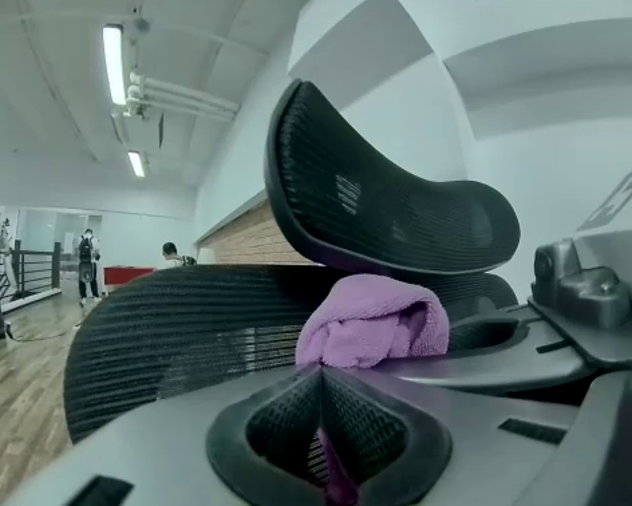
In terms of distance to the camera, between point (260, 226) and point (433, 309) the larger belongs to point (260, 226).
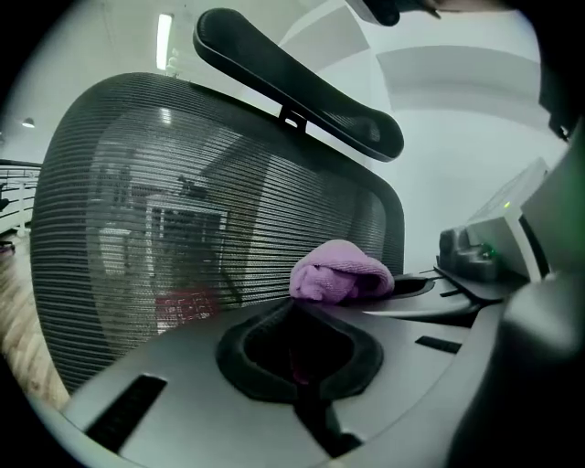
In terms of distance to the camera, between point (313, 278) and point (388, 156) the larger belongs to point (388, 156).
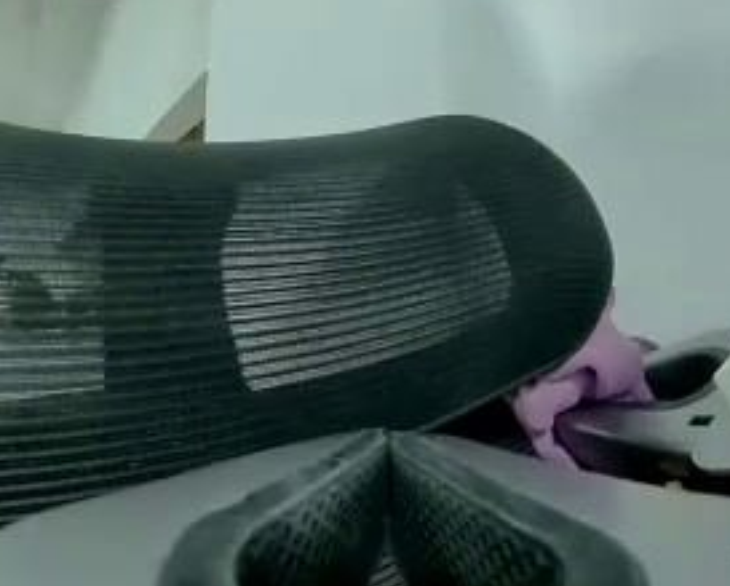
In terms of distance to the camera, between point (332, 480) and point (624, 373) the larger belongs to point (624, 373).
